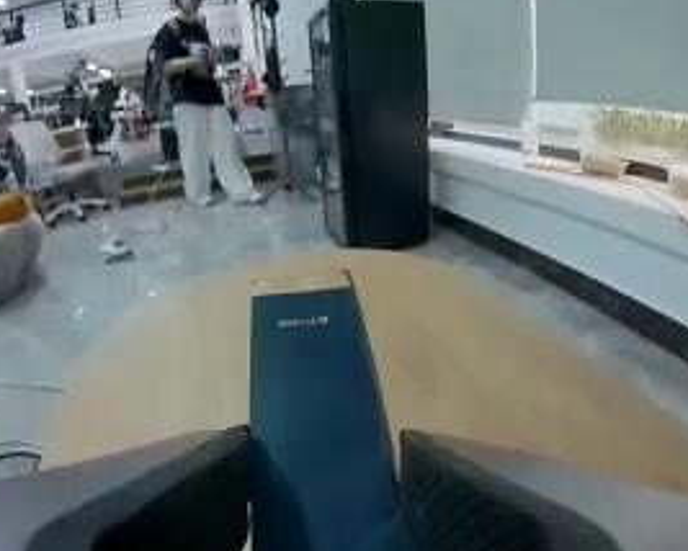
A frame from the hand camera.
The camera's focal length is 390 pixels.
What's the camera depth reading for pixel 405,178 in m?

Approx. 1.56 meters.

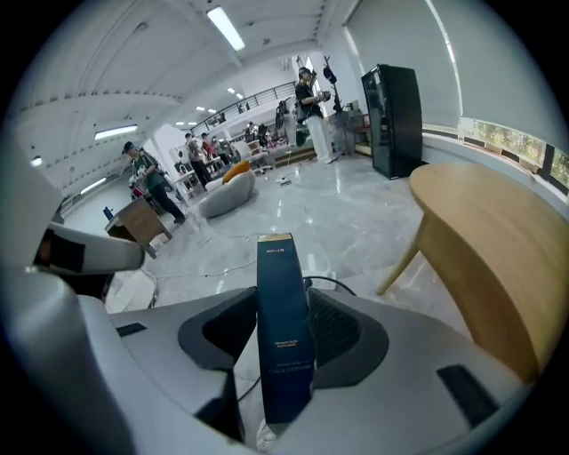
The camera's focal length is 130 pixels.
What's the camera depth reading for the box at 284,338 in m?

Approx. 0.08 meters.

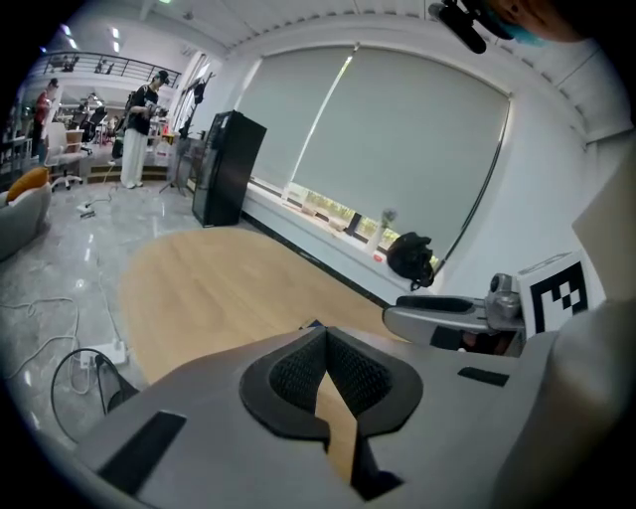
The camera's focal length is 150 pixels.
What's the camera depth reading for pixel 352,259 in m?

Approx. 1.23 meters.

